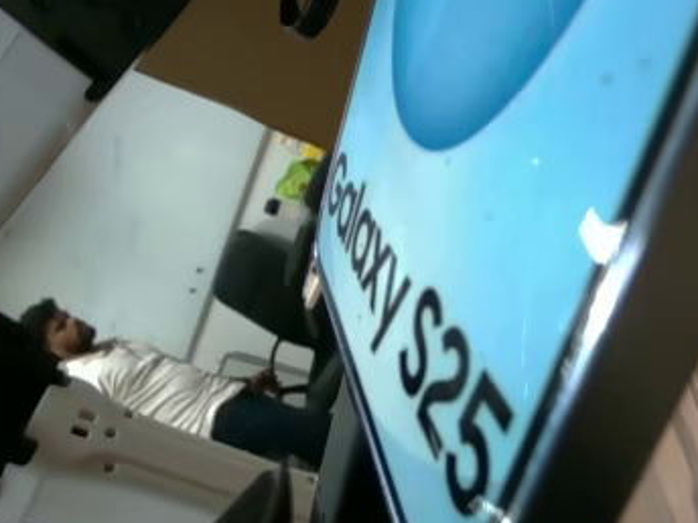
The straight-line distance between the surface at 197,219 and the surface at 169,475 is 2418 millimetres.
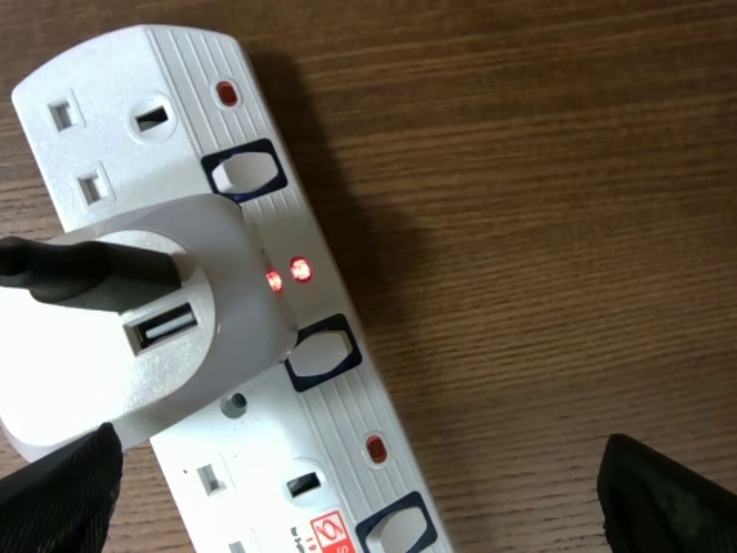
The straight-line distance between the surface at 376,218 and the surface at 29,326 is 98 millimetres.
